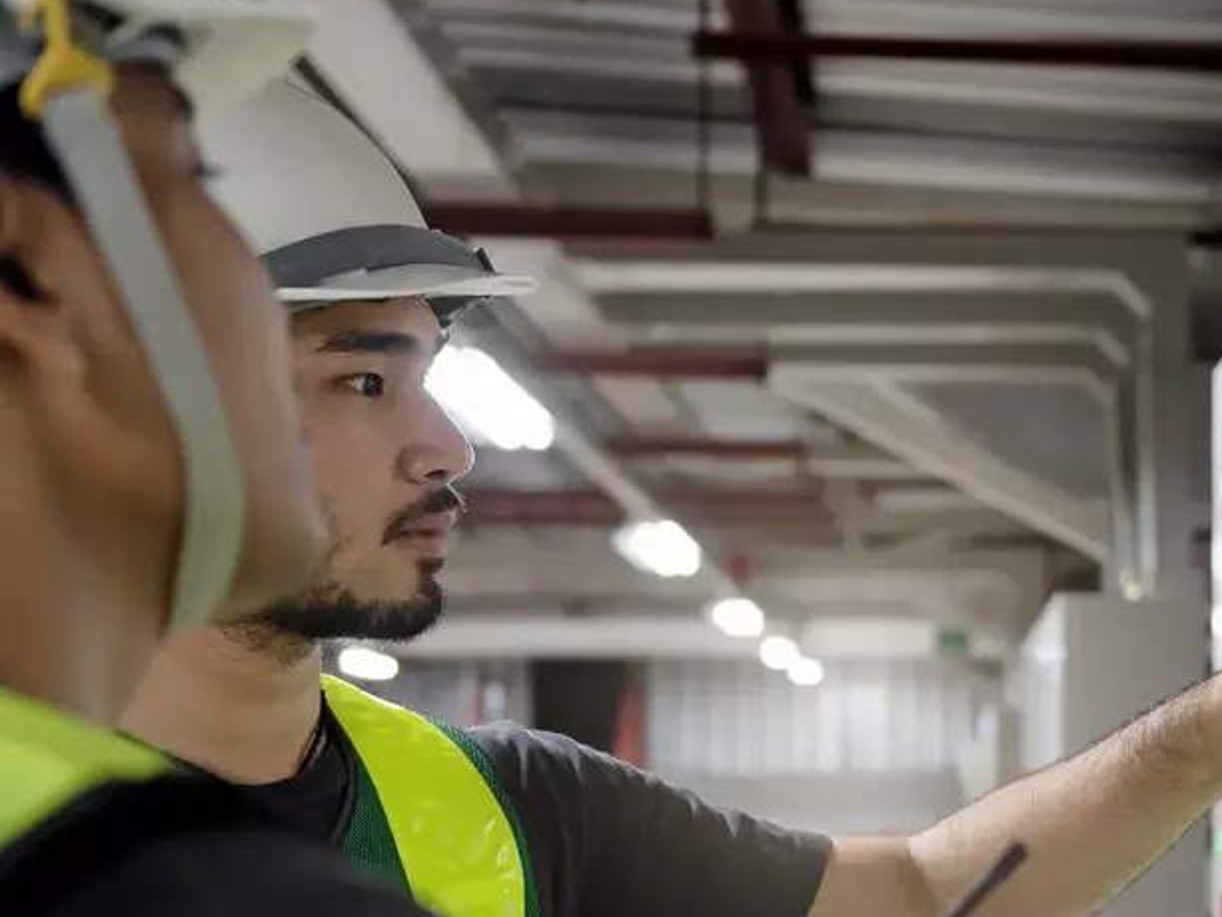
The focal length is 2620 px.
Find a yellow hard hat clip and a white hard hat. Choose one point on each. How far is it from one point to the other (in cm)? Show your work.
Yellow hard hat clip: at (56, 50), depth ≈ 110.3 cm
White hard hat: at (336, 210), depth ≈ 169.5 cm
Difference across the image ≈ 4.0 cm
Depth difference = 169.5 - 110.3 = 59.2 cm
Distance = √(difference across the image² + depth difference²) = √(4.0² + 59.2²) = 59.3 cm
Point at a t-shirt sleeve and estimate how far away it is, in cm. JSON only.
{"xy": [657, 876], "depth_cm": 194.7}
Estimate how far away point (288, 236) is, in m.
1.68
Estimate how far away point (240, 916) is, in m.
1.06
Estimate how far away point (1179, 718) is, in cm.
189.8
